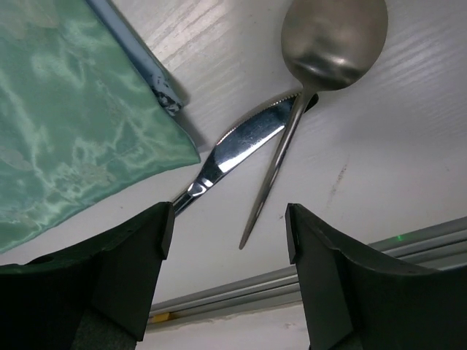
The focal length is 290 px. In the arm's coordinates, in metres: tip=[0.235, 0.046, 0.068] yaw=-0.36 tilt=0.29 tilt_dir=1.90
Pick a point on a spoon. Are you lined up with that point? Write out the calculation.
Spoon: at (333, 39)
Spot straight below the gripper: (247, 152)
Offset right in the image ≈ 0.042 m
Offset up in the image ≈ 0.073 m
Image right, in the arm's axes = (cos(yaw), sin(yaw)) = (cos(-0.36), sin(-0.36)) = (0.936, -0.352)
Image up, in the arm's axes = (-sin(yaw), cos(yaw)) = (0.352, 0.936)
Move = offset right × image right + offset up × image up = 0.042 × (0.936, -0.352) + 0.073 × (0.352, 0.936) = (0.065, 0.054) m
Goal = tip + move = (0.235, 0.046) + (0.065, 0.054) = (0.300, 0.100) m
Length of the move = √(0.065² + 0.054²) = 0.085 m
Lined up (within 0.02 m)? 0.085 ≥ 0.02, so no
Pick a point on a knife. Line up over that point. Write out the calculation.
Knife: at (265, 122)
Spot straight below the gripper: (247, 152)
Offset right in the image ≈ 0.011 m
Offset up in the image ≈ 0.023 m
Image right, in the arm's axes = (cos(yaw), sin(yaw)) = (cos(-0.36), sin(-0.36)) = (0.936, -0.352)
Image up, in the arm's axes = (-sin(yaw), cos(yaw)) = (0.352, 0.936)
Move = offset right × image right + offset up × image up = 0.011 × (0.936, -0.352) + 0.023 × (0.352, 0.936) = (0.018, 0.018) m
Goal = tip + move = (0.235, 0.046) + (0.018, 0.018) = (0.253, 0.064) m
Length of the move = √(0.018² + 0.018²) = 0.025 m
Lined up before moving (within 0.02 m)? 0.025 ≥ 0.02, so no
